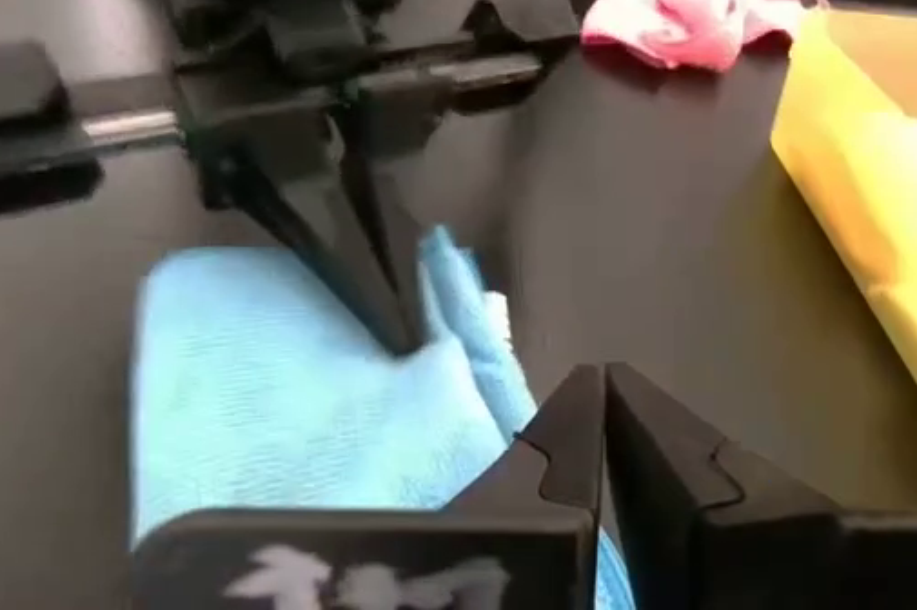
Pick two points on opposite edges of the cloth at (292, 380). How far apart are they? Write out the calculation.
Physical size: about 10.5 cm
Opposite edges: (134, 397), (512, 358)
Size in pixels = sqrt((512 - 134)^2 + (397 - 358)^2) = 380 px
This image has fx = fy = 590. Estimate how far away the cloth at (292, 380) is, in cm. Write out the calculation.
Distance from the camera = focal length * physical size / size in pixels = 590 * 10.5 / 380 = 16.3 cm
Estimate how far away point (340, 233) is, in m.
0.17
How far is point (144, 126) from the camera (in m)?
0.16
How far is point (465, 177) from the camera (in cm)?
26.5
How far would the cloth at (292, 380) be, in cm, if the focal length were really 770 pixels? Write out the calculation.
Distance from the camera = focal length * physical size / size in pixels = 770 * 10.5 / 380 = 21.3 cm
